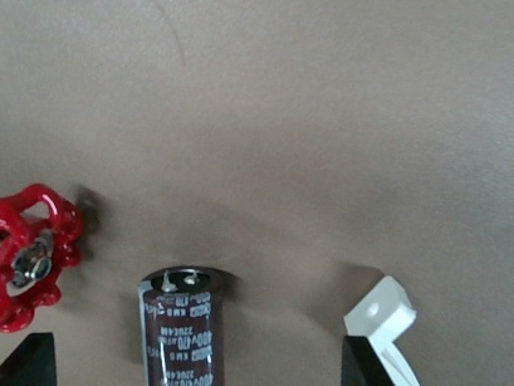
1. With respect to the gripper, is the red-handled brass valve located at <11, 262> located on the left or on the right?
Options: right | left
left
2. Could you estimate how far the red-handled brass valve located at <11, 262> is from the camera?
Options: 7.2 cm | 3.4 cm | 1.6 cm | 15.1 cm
15.1 cm
